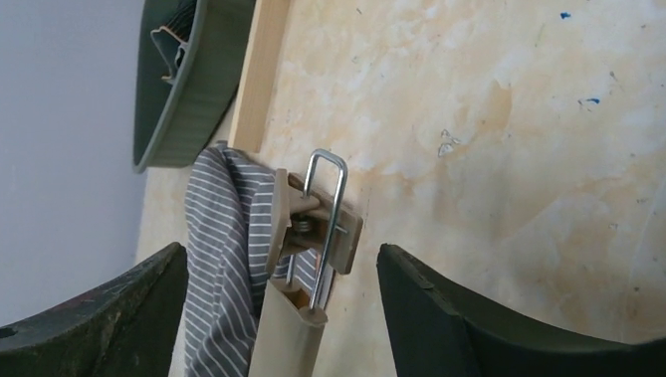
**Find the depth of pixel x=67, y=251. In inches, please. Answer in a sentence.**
From where the picture was taken, pixel x=67, y=251 is about 27.0 inches away.

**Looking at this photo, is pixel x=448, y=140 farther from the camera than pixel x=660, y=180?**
yes

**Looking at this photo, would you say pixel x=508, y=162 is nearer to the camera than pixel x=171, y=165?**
yes

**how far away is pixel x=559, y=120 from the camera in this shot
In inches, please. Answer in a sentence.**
Judging by eye, pixel x=559, y=120 is 5.9 inches from the camera.

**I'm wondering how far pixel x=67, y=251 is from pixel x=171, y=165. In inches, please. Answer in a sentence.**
From pixel x=171, y=165 to pixel x=67, y=251 it is 14.2 inches.

